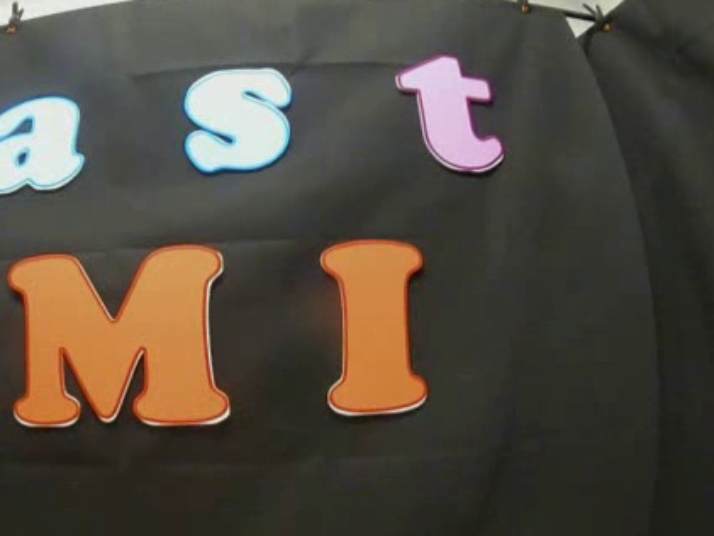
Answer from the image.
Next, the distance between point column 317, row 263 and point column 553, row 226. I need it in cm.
42.8
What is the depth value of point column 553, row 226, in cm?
92.2
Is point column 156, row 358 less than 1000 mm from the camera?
yes
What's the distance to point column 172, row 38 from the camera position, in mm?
919
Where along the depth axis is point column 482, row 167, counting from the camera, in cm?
93.6
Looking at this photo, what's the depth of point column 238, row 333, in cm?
78.5
